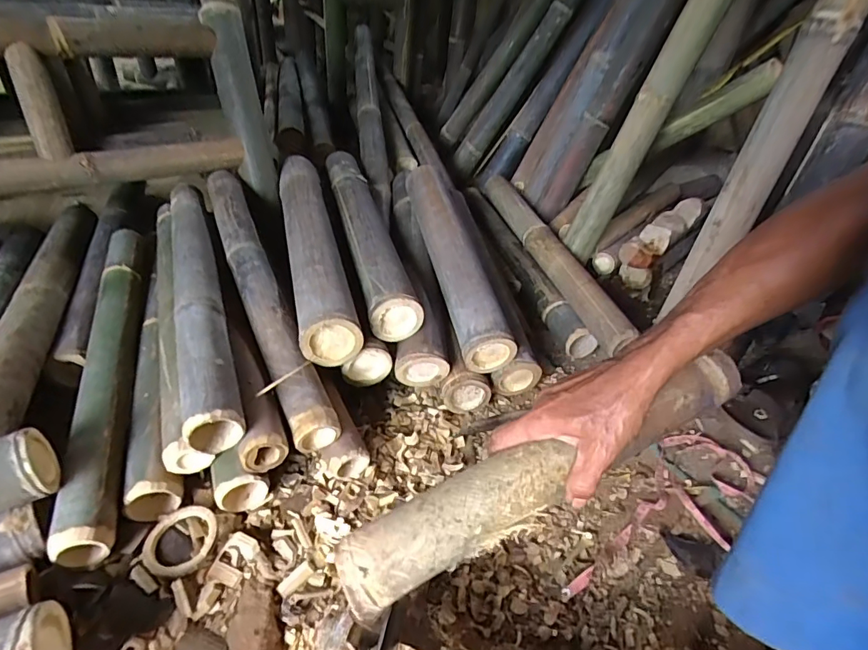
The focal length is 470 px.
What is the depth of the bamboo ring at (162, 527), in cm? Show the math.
Edge pixels: (144, 542), (214, 541)
Actual span ≈ 8.1 cm
Apparent span = √((214 - 144)² + (542 - 541)²) = 70 px
Depth = focal length × actual span / apparent span = 470 × 8.1 / 70 = 54.4 cm
